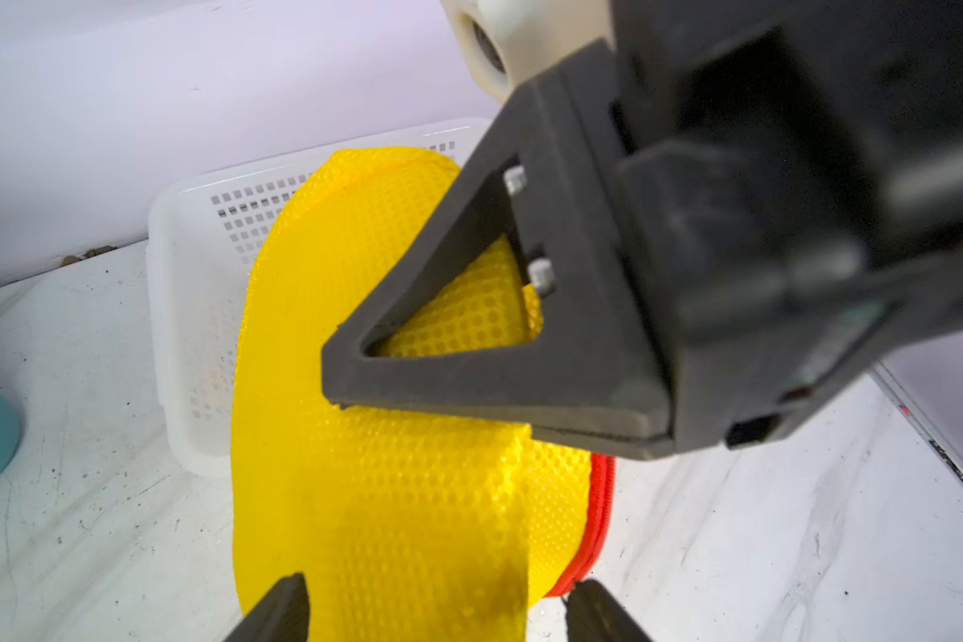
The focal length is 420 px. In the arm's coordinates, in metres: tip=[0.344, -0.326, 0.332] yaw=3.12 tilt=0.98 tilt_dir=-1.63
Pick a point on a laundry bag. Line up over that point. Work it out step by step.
Laundry bag: pixel (405, 501)
Where the gripper would land: (443, 602)
Gap right in the picture ≈ -0.009 m
Gap up in the picture ≈ 0.021 m
Picture right, in the arm's axes = (cos(yaw), sin(yaw)) = (cos(3.12), sin(3.12)) = (-1.000, 0.022)
Picture up, in the arm's axes = (-sin(yaw), cos(yaw)) = (-0.022, -1.000)
Move = gap right × picture right + gap up × picture up = -0.009 × (-1.000, 0.022) + 0.021 × (-0.022, -1.000) = (0.009, -0.021) m
Target = tip + move = (0.344, -0.326) + (0.009, -0.021) = (0.353, -0.347) m
Length of the move = √(0.009² + (-0.021)²) = 0.023 m
Lined up to begin with (within 0.02 m)? 0.023 ≥ 0.02, so no
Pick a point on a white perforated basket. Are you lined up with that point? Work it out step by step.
White perforated basket: pixel (181, 256)
Where the gripper would land: (443, 602)
Gap right in the picture ≈ -0.228 m
Gap up in the picture ≈ 0.263 m
Picture right, in the arm's axes = (cos(yaw), sin(yaw)) = (cos(3.12), sin(3.12)) = (-1.000, 0.022)
Picture up, in the arm's axes = (-sin(yaw), cos(yaw)) = (-0.022, -1.000)
Move = gap right × picture right + gap up × picture up = -0.228 × (-1.000, 0.022) + 0.263 × (-0.022, -1.000) = (0.222, -0.268) m
Target = tip + move = (0.344, -0.326) + (0.222, -0.268) = (0.566, -0.594) m
Length of the move = √(0.222² + (-0.268)²) = 0.348 m
Lined up (within 0.02 m)? 0.348 ≥ 0.02, so no
